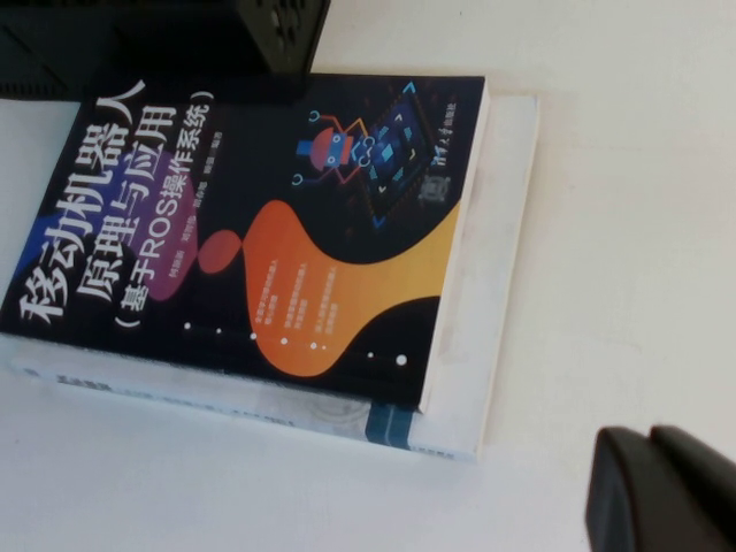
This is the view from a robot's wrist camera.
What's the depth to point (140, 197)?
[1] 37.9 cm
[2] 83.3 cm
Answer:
[1] 37.9 cm
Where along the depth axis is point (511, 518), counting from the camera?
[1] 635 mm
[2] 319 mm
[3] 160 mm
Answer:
[2] 319 mm
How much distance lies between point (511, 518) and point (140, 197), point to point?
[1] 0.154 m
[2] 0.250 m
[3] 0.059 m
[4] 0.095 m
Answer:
[2] 0.250 m
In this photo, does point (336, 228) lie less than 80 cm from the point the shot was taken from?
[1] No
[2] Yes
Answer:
[2] Yes
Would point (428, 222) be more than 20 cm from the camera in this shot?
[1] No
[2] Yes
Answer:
[2] Yes
